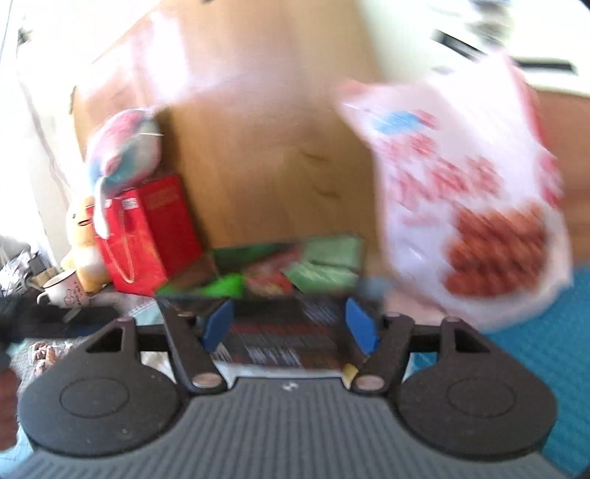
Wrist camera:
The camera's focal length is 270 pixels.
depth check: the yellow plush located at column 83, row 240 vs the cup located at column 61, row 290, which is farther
yellow plush

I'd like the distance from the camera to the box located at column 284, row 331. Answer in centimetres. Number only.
22.8

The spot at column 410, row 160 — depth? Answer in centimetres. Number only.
20.9

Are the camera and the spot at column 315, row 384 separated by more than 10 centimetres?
no

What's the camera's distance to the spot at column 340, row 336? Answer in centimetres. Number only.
21.5

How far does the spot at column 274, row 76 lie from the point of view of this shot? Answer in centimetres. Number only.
33.1

